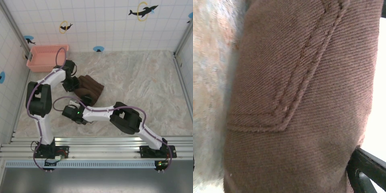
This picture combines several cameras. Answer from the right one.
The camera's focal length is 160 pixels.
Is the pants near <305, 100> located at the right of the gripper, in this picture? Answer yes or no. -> Yes.
